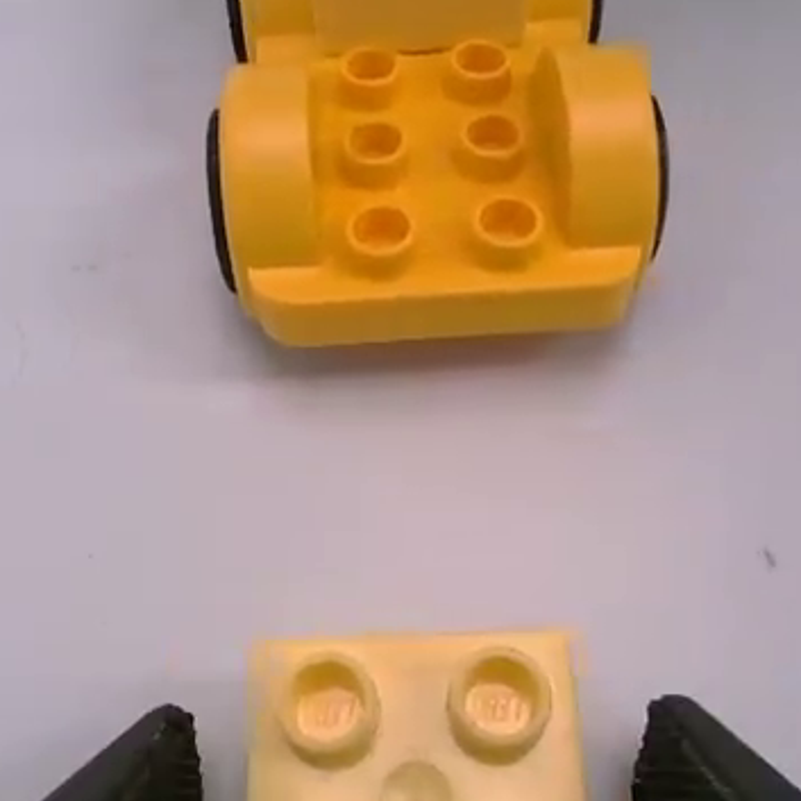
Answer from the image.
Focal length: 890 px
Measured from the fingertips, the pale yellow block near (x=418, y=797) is 1.4 cm away.
